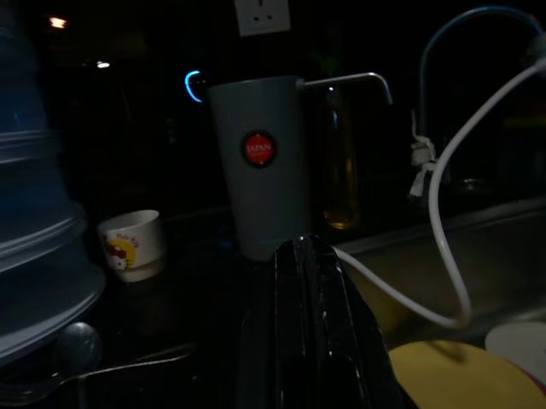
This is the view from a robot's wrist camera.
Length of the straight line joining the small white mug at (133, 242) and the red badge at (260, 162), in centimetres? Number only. 19.7
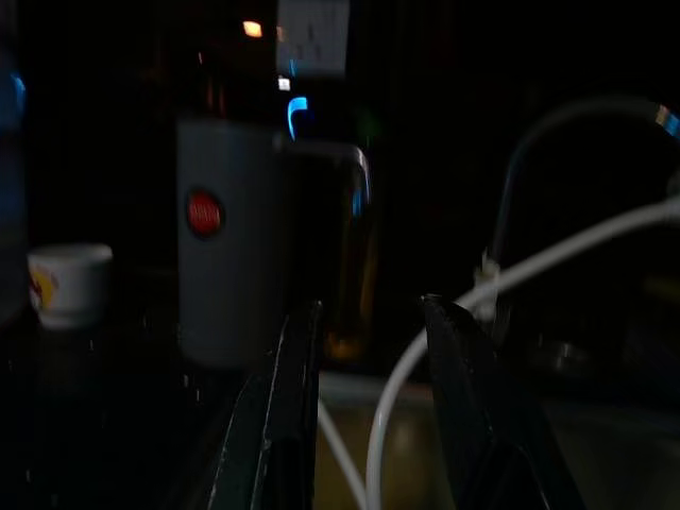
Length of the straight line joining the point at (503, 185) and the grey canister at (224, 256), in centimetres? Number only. 29.4
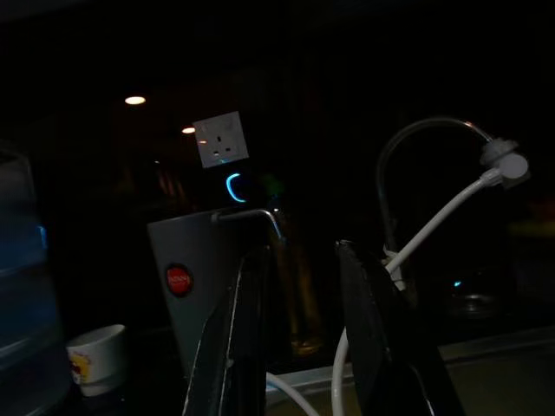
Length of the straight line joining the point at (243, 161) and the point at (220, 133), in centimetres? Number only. 6.3
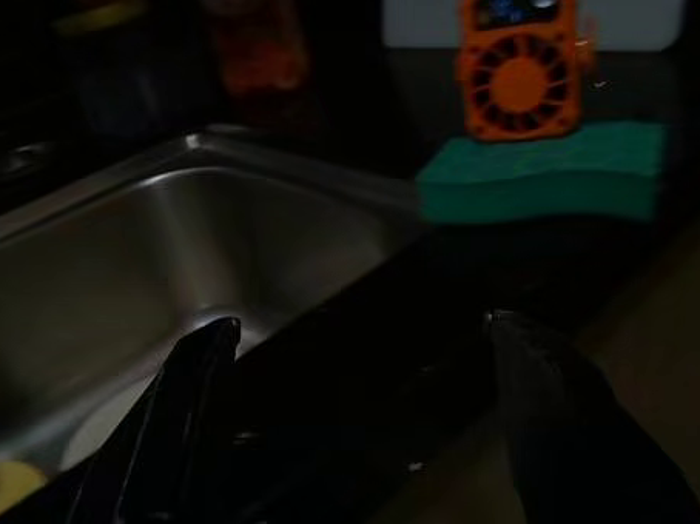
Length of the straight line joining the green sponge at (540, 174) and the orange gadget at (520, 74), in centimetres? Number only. 6.4
